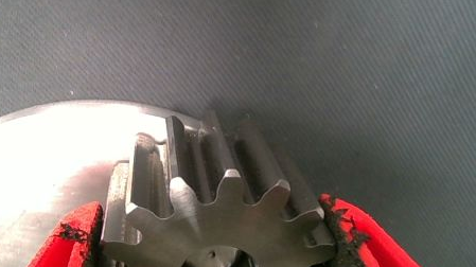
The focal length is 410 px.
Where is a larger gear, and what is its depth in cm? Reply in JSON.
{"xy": [219, 245], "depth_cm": 7.8}
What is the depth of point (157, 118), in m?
0.11
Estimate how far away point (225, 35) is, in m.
0.11
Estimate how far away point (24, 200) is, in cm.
11.2
